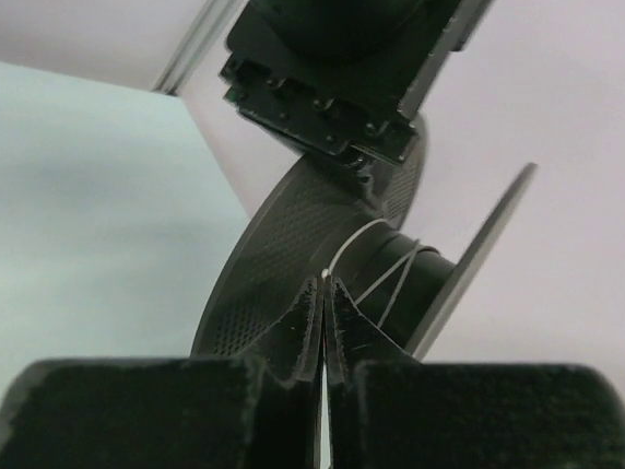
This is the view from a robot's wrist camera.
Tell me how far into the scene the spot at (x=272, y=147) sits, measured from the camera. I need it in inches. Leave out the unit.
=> 25.7
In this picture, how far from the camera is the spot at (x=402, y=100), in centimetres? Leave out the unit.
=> 11.9
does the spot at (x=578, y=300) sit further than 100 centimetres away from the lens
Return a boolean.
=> False
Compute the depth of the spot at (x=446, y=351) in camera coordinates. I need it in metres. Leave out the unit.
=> 0.527
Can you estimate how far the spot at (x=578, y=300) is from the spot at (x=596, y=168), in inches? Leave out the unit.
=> 5.4
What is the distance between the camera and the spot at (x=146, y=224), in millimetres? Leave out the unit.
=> 534
